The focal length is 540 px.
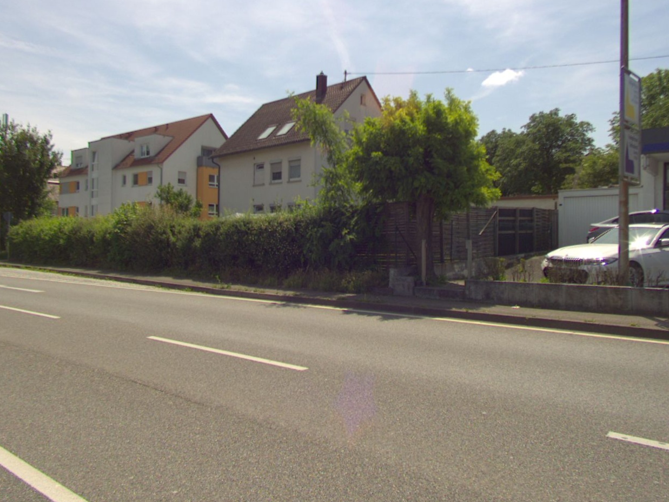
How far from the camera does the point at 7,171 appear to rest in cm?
3608

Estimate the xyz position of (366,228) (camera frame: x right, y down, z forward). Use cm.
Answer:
(76, -53, 1287)

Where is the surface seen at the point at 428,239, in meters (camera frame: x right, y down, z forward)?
(2.10, -0.26, 12.29)

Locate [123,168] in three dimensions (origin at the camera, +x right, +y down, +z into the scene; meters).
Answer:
(-21.03, -7.99, 52.53)

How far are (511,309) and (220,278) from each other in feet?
29.9

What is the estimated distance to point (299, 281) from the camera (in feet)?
43.6

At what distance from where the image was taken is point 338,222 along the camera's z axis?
42.9ft

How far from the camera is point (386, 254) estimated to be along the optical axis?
13024mm

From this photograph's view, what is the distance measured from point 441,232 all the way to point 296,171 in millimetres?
21445

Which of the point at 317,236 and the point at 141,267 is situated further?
the point at 141,267

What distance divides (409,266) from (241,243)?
4.96m

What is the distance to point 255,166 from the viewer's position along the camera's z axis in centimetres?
3744

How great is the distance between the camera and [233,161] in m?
39.1

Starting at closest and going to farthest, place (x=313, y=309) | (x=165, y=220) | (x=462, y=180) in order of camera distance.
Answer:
(x=313, y=309) → (x=462, y=180) → (x=165, y=220)

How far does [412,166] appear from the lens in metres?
11.2

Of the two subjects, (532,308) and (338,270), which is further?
(338,270)

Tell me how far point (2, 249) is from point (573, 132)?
45240 mm

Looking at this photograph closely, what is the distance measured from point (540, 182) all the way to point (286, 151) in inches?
862

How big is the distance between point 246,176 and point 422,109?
26631 mm

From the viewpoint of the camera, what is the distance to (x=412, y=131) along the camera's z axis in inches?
443

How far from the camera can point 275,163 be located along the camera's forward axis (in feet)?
117

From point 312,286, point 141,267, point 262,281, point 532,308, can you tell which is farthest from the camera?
point 141,267

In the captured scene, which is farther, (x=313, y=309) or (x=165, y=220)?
(x=165, y=220)
